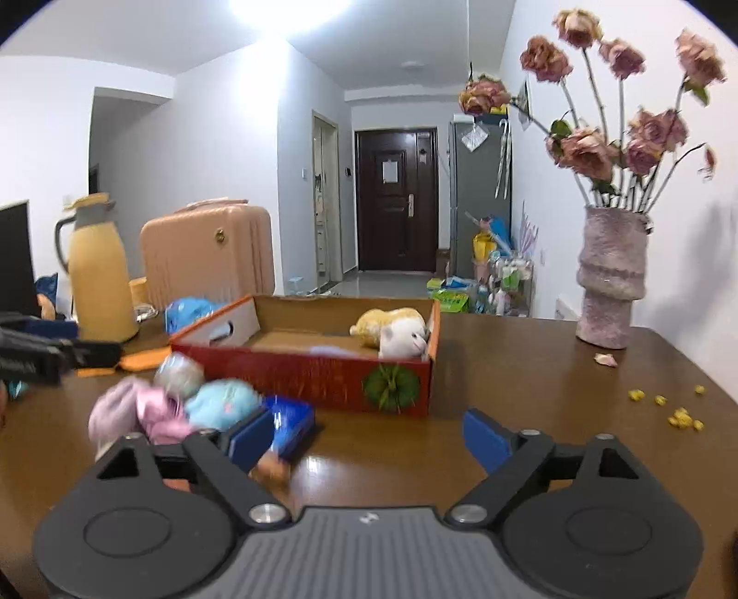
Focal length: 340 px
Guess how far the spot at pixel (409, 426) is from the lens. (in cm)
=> 33.4 centimeters.
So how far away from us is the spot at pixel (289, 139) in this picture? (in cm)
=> 273.1 centimeters.
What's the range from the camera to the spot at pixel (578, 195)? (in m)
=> 1.101 meters.
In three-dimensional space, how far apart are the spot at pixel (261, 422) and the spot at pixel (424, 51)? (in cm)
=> 393.3 centimeters.
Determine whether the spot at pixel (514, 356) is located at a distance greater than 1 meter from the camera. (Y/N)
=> N.
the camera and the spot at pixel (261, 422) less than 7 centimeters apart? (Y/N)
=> N.
